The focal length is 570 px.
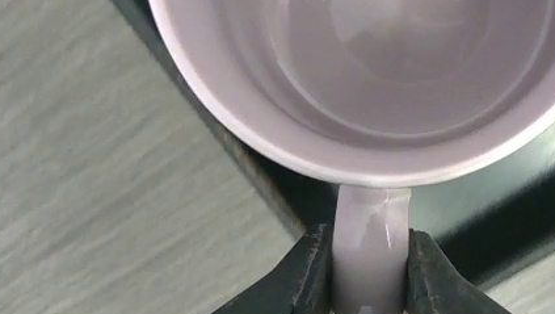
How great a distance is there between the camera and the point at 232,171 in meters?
0.214

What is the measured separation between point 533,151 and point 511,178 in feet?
0.039

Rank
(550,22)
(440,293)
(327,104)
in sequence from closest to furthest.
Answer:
1. (440,293)
2. (550,22)
3. (327,104)

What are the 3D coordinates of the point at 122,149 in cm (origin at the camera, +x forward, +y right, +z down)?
(22.1, -5.5, -0.3)

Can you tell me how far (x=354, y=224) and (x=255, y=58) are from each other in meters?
0.044

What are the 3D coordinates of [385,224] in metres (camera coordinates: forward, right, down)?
(0.124, 0.024, 0.015)

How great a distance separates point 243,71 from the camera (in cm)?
12.4

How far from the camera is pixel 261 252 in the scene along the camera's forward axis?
8.68 inches

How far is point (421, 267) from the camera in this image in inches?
4.25

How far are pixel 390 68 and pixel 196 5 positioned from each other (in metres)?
0.057

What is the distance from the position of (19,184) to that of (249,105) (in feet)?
0.499

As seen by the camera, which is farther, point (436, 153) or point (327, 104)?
point (327, 104)

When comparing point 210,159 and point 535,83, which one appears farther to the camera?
point 210,159

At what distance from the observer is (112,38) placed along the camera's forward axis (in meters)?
0.211

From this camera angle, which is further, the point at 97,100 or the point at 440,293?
the point at 97,100

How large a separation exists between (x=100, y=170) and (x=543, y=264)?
170 millimetres

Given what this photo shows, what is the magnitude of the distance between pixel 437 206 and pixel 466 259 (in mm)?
21

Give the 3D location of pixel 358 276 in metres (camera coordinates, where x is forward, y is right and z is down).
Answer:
(0.126, 0.019, 0.027)

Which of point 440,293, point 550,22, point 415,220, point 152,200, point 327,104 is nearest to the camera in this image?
point 440,293

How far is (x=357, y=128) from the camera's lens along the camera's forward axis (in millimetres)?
140

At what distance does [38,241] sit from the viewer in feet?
0.788

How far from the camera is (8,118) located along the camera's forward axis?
0.229 metres

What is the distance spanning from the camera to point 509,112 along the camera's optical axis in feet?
0.332
